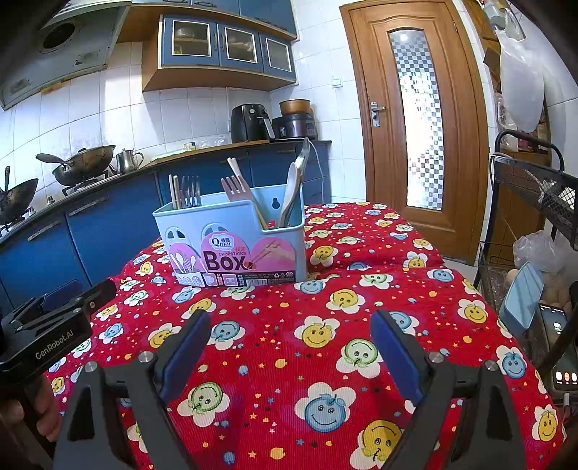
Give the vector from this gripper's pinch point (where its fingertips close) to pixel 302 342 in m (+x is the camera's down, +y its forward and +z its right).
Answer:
(0.041, 0.048, 0.010)

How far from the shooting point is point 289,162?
48.59 inches

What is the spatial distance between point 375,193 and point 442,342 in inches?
58.27

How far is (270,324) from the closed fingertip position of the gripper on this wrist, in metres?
0.082

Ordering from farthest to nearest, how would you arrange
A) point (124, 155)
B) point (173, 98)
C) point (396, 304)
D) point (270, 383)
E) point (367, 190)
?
point (367, 190) > point (173, 98) > point (124, 155) > point (396, 304) > point (270, 383)

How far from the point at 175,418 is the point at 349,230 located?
1.202 ft

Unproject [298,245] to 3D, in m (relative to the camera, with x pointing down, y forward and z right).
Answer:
(-0.007, 0.250, 0.010)

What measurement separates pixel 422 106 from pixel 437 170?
1.397ft

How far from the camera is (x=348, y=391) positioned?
126 millimetres

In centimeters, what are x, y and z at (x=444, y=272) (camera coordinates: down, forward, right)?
(2.6, 22.7, 19.2)

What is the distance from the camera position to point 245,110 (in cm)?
113.3

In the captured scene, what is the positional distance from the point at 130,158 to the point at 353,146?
1.418 m

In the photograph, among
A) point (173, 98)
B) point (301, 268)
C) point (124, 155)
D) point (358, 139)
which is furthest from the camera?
point (358, 139)

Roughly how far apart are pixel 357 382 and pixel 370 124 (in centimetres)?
154.7

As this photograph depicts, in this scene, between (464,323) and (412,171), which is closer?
(464,323)

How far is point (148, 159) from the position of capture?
1017mm

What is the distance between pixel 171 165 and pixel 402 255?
2.664ft

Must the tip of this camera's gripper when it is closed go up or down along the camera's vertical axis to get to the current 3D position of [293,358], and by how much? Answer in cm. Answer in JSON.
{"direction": "down", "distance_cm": 4.8}

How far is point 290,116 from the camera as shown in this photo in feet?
4.374

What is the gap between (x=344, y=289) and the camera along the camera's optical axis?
23.4cm

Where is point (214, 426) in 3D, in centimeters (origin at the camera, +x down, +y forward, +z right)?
(11.9, 10.9, -5.1)

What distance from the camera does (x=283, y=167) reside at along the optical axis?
3.952ft

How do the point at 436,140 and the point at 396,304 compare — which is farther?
the point at 436,140

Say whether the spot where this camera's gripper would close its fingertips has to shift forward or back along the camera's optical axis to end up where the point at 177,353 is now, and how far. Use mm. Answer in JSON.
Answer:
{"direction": "back", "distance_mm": 58}

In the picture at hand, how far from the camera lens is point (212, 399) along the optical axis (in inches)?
5.12

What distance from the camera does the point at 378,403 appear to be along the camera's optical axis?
112mm
